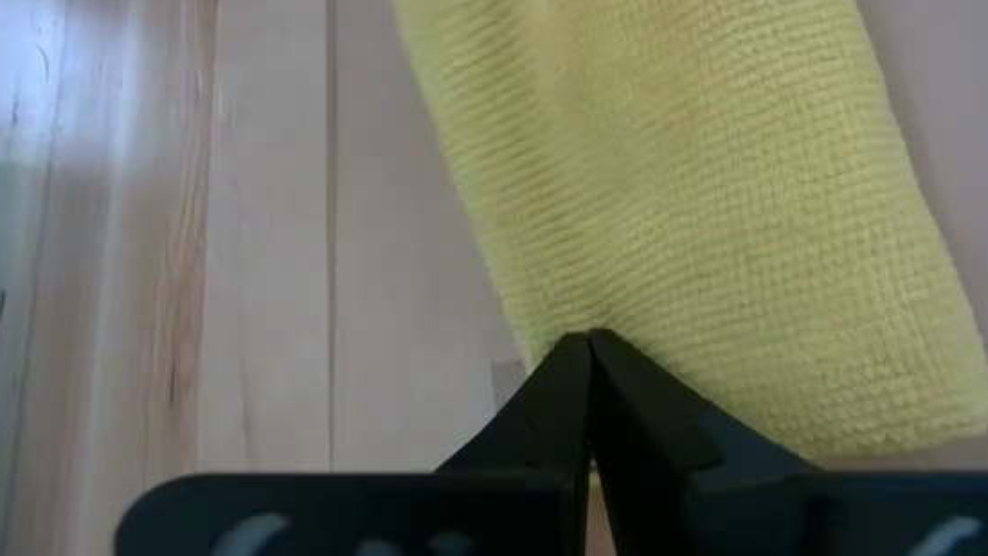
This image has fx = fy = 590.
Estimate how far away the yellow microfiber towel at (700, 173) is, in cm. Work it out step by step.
Physical span ≈ 7.7 cm
Opposite edges: (484, 255), (888, 103)
Span in the image = √((888 − 484)² + (255 − 103)²) = 432 px
Distance = focal length × physical span / span in the image = 590 × 7.7 / 432 = 10.5 cm
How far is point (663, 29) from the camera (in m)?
0.106
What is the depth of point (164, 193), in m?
0.178
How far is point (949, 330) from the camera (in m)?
0.085
